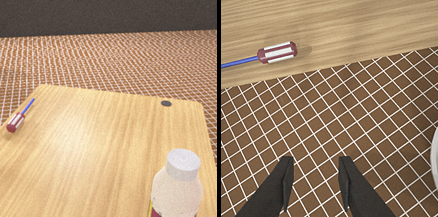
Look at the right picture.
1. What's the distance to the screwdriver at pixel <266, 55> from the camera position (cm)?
17.9 centimetres.
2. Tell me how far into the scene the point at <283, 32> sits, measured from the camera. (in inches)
8.2 inches.
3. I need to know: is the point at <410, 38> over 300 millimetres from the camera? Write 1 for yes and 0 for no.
0
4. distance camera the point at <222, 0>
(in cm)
23.0 centimetres.
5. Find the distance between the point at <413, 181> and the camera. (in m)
0.152 metres.
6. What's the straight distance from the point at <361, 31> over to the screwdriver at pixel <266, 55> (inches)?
4.5 inches.
